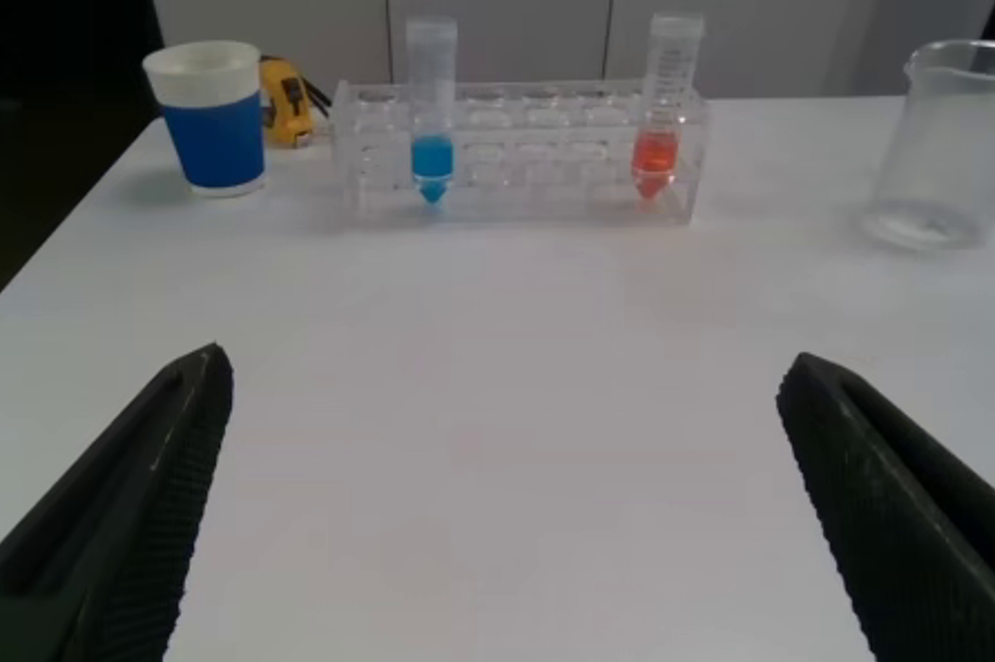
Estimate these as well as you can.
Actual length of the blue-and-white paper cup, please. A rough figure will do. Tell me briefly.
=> 106 millimetres, roughly.
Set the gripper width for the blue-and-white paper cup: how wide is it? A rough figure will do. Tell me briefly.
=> About 63 millimetres across.
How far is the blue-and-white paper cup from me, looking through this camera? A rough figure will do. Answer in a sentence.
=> I'd estimate 468 millimetres.
